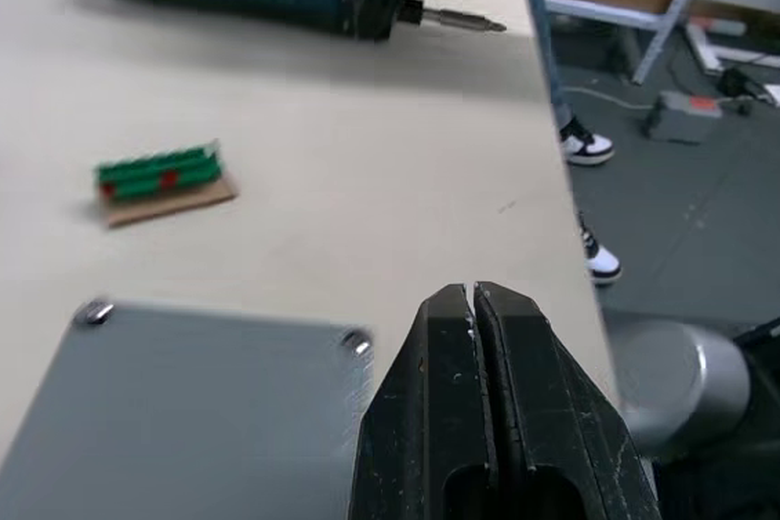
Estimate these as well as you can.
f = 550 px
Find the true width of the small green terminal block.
1.5 centimetres

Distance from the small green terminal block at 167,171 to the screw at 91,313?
9.6 centimetres

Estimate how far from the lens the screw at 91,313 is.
13.8 centimetres

